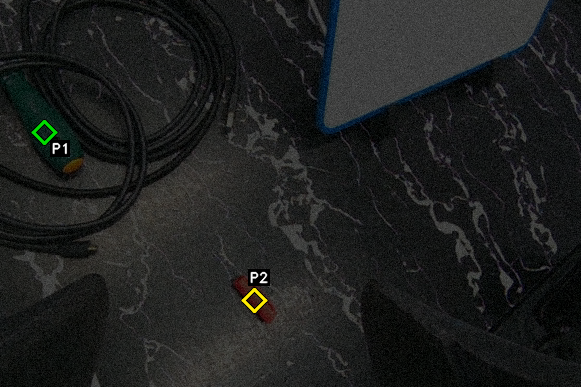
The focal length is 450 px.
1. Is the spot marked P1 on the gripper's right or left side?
left
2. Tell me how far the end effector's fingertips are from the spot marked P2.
8.3 inches
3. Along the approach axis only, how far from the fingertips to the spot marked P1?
6.7 inches
